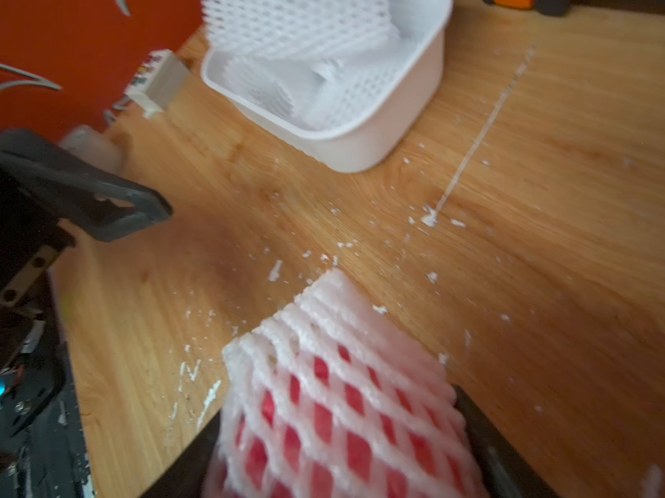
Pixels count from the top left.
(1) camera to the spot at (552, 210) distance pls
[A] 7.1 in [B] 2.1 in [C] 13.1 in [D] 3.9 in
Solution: A
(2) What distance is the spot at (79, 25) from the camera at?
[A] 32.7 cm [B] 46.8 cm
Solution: B
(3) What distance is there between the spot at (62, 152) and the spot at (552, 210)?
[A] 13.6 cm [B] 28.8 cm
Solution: B
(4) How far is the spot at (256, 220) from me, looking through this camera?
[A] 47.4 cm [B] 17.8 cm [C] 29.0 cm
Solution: C
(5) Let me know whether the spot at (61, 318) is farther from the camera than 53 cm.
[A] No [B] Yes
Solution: A
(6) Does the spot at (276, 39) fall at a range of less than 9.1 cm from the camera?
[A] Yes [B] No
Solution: B
